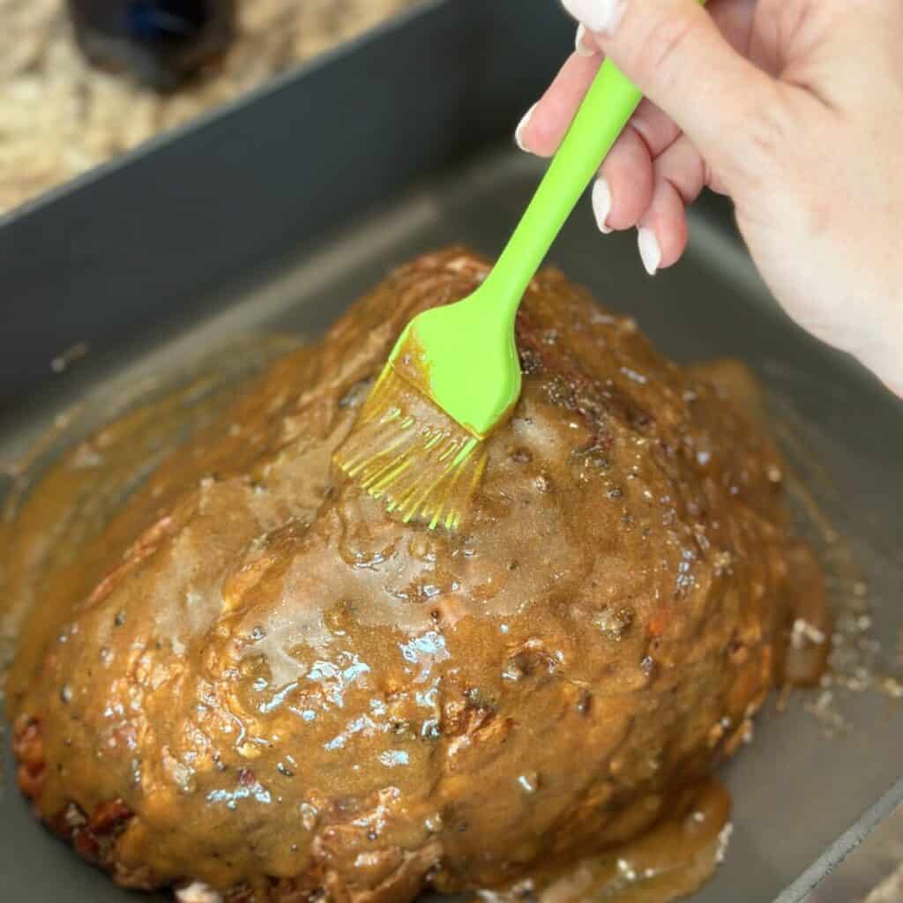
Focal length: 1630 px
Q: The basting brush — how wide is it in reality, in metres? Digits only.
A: 0.032
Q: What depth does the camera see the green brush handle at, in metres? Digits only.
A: 0.437
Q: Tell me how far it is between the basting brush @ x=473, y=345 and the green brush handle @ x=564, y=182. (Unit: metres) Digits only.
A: 0.053
